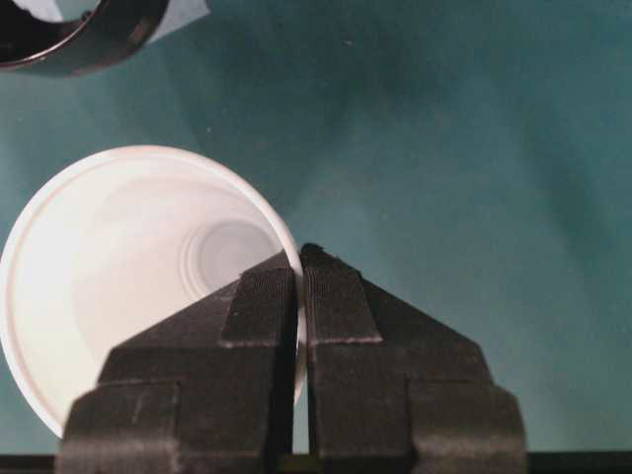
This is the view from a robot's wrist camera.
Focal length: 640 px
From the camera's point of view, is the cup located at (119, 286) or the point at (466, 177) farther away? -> The point at (466, 177)
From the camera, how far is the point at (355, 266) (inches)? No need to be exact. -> About 10 in
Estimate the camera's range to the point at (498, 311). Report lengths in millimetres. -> About 256 mm
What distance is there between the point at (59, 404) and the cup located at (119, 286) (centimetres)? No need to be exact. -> About 3 cm
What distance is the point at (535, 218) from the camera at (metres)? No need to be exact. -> About 0.25 m
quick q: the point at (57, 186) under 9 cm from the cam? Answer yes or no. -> No
